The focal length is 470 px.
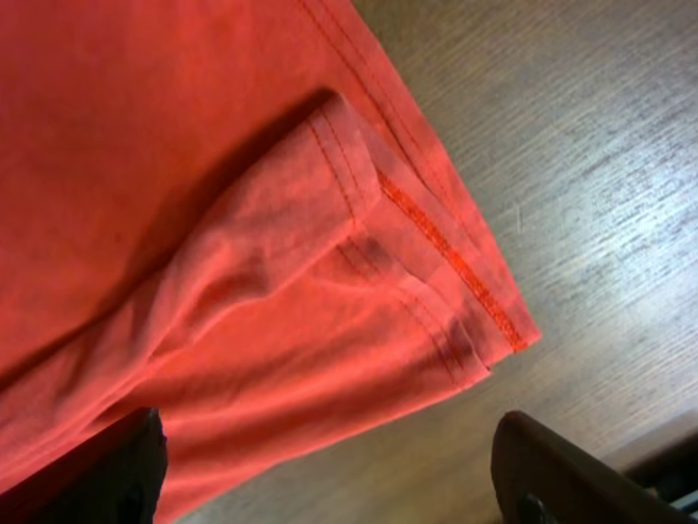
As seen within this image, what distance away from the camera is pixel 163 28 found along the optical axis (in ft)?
0.58

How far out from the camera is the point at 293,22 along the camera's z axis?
17.9 cm

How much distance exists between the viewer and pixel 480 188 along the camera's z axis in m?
0.20

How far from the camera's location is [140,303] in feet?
0.68

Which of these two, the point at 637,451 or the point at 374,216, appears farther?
the point at 637,451

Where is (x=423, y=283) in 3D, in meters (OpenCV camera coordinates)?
(0.033, 0.009, 0.213)

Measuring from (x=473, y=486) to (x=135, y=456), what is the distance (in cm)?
22.9

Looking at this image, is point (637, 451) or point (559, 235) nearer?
point (559, 235)

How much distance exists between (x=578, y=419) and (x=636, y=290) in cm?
7.5

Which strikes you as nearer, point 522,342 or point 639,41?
point 639,41

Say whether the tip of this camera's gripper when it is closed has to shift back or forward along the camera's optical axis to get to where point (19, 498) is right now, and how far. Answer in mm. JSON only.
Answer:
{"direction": "back", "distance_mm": 38}

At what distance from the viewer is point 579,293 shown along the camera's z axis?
224 millimetres

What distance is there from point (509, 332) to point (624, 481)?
16.5 cm

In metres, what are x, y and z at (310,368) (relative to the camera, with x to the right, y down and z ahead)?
(-0.019, 0.051, 0.226)

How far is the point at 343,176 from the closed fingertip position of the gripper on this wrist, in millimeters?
119

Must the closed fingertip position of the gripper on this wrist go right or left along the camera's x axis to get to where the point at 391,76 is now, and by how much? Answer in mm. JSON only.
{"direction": "right", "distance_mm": 21}

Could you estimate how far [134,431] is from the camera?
0.262ft

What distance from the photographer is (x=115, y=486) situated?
0.239 feet

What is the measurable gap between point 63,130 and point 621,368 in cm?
28.0

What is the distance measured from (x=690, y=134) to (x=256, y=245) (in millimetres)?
187

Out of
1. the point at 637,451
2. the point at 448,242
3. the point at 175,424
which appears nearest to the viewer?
the point at 448,242

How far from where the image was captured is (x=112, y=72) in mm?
180

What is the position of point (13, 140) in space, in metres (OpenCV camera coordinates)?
(-0.139, -0.050, 0.188)

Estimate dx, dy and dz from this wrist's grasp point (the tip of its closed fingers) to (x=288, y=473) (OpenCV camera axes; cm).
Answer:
(-2.9, 8.1, 16.0)

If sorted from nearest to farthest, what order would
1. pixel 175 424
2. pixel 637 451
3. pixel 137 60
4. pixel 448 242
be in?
pixel 137 60 → pixel 448 242 → pixel 175 424 → pixel 637 451

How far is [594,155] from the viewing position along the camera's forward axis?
7.96 inches

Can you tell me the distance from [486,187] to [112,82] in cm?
15.9
